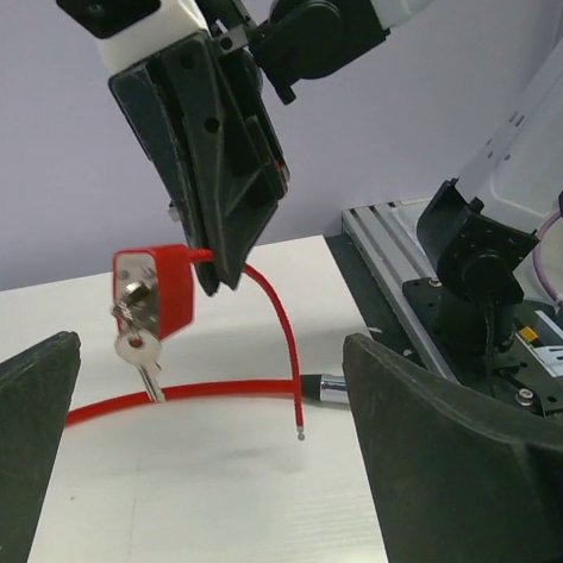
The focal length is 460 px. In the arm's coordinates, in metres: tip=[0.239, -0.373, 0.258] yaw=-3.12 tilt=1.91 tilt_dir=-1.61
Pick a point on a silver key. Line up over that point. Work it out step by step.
Silver key: pixel (142, 346)
Spot straight below the gripper: below the image
Offset right in the image ~ -0.023 m
Offset up in the image ~ 0.002 m
Image right, in the arm's axes = (cos(yaw), sin(yaw)) = (cos(-3.12), sin(-3.12)) = (-1.000, -0.022)
Image up, in the arm's axes = (-sin(yaw), cos(yaw)) = (0.022, -1.000)
Move = offset right * image right + offset up * image up = -0.023 * (-1.000, -0.022) + 0.002 * (0.022, -1.000) = (0.023, -0.001) m
New position = tip + move = (0.239, -0.373) + (0.023, -0.001) = (0.262, -0.374) m
Distance to move = sqrt(0.023**2 + (-0.001)**2) = 0.023 m
Lined up already (within 0.02 m)? 0.023 >= 0.02, so no
